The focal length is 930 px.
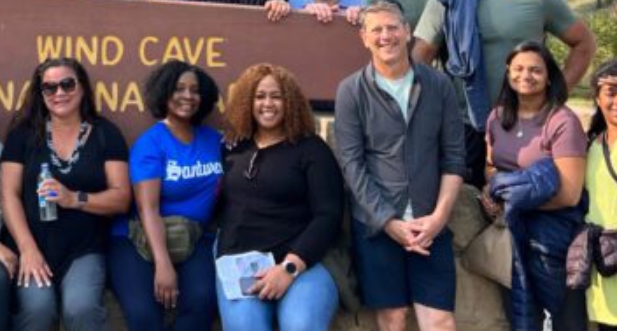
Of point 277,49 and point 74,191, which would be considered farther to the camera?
point 277,49

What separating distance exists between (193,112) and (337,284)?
0.82m

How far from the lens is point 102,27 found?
162 inches

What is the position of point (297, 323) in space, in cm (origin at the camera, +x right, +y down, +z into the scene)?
(-4, 54, 328)

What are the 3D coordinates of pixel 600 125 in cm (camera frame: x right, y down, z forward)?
(107, -15, 365)

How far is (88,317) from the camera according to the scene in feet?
10.9

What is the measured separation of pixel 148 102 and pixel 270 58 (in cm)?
97

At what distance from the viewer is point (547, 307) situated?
144 inches

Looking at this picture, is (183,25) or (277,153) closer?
(277,153)

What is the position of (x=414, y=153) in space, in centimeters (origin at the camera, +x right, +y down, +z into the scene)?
(38, -5, 350)

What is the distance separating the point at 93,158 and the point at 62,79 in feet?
1.05

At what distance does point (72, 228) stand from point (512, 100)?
1.73 metres

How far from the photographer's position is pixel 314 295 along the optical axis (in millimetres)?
3357

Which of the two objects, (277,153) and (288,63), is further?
(288,63)

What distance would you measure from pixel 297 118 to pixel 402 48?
467 millimetres

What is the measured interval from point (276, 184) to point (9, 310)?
3.48 feet

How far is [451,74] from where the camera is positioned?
406 cm

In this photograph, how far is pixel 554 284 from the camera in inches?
142

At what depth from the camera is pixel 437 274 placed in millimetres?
3530

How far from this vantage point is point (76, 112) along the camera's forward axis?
3471 mm

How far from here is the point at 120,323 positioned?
3617 mm
